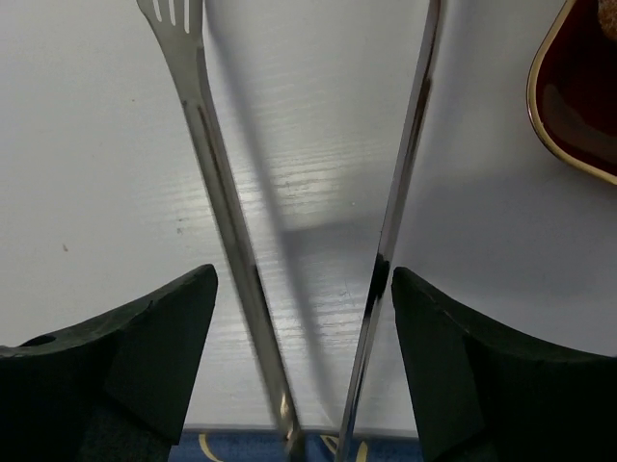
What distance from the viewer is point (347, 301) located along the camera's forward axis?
17.5cm

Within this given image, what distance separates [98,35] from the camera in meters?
0.18

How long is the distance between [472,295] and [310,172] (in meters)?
0.09

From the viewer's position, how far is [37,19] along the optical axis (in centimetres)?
19.1

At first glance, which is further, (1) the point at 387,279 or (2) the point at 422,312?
(1) the point at 387,279

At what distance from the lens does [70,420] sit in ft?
0.22

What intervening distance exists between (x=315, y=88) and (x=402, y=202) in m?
0.06

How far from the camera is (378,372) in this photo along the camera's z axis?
0.18 meters

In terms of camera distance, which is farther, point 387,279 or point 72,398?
point 387,279

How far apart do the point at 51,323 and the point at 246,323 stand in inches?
5.22

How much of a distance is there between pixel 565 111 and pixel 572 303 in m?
0.07

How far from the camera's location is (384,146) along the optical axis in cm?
15.8

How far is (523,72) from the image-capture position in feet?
0.46

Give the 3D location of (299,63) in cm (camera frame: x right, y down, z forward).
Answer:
(-0.7, -7.1, 16.0)

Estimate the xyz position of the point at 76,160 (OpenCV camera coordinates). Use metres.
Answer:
(-0.128, -0.037, 0.201)

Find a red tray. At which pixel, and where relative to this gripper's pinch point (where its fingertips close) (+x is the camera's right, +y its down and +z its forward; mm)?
(578, 96), offset (96, -64, -20)

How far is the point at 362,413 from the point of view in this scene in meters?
0.18

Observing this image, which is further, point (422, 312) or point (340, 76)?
point (340, 76)
